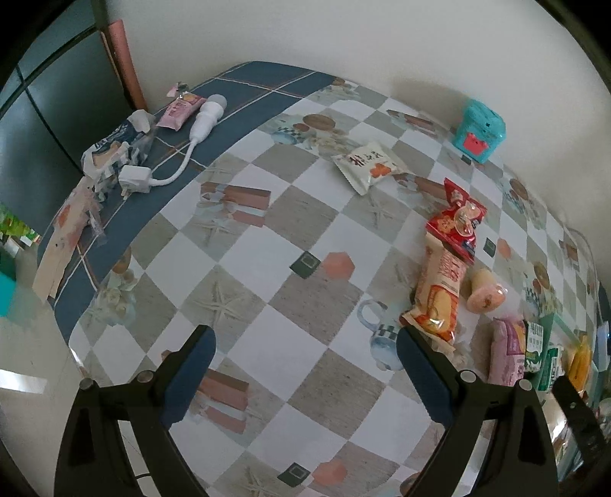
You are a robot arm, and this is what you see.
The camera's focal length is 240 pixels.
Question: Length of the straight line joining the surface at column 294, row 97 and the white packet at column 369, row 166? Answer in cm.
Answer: 23.0 cm.

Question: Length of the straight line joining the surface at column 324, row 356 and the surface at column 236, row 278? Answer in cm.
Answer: 10.9 cm.

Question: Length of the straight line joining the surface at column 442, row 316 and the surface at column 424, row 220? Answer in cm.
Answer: 12.5 cm.

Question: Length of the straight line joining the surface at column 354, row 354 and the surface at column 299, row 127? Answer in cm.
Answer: 30.8 cm.

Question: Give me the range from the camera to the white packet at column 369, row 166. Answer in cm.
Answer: 25.0 cm.

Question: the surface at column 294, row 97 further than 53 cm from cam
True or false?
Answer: False.

